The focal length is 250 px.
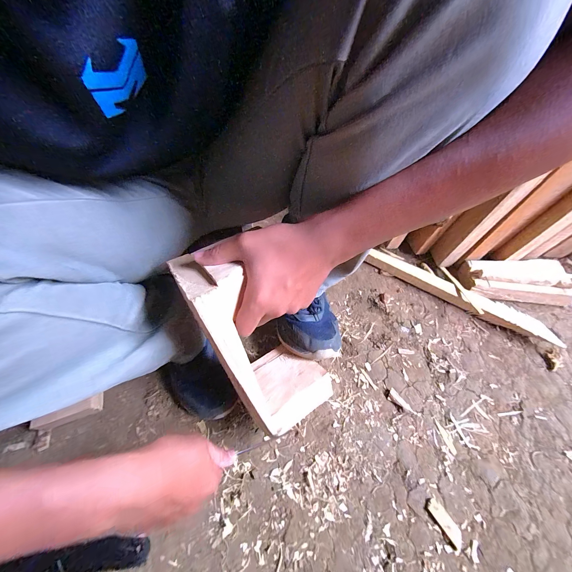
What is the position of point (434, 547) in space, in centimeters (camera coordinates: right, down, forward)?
(20.7, 36.4, 35.0)

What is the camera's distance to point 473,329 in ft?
1.693

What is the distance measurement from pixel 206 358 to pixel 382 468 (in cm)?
33.1

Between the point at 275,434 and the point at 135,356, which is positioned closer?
the point at 135,356

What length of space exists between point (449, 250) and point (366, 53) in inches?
20.39

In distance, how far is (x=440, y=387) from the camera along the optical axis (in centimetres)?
45.7

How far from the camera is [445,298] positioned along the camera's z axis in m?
0.534

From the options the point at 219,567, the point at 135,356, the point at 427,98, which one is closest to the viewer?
the point at 427,98

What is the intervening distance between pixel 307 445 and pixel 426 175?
1.386 ft

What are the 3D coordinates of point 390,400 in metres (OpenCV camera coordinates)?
(0.185, 0.204, 0.445)

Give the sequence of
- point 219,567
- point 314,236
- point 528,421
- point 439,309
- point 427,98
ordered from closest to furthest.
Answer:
point 427,98 → point 314,236 → point 219,567 → point 528,421 → point 439,309

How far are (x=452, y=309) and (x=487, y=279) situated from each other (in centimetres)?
8.9

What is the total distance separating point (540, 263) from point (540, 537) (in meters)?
0.480

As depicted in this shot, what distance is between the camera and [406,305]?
0.544m

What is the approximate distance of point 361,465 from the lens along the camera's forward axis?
39.8 centimetres

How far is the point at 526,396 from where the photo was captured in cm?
44.3

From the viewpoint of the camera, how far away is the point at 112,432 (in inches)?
16.75

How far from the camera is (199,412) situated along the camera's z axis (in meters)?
0.412

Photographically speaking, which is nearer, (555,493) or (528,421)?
(555,493)

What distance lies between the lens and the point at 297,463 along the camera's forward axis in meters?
0.404

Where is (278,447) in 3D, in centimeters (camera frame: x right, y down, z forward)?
(-1.2, 26.7, 41.5)

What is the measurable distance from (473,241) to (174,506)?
24.95 inches
